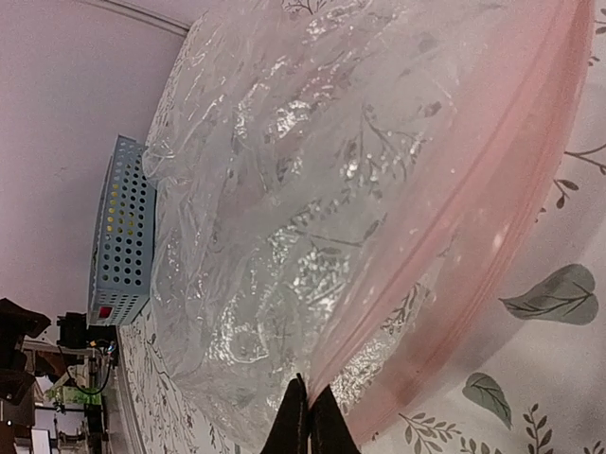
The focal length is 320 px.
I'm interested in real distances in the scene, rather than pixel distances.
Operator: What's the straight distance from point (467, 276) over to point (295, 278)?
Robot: 9.5 cm
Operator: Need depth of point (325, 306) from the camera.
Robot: 15.2 cm
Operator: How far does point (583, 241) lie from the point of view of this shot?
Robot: 7.1 cm
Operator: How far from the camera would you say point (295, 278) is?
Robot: 17.3 cm
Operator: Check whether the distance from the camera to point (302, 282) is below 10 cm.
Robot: no
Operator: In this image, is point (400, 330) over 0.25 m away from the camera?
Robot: no
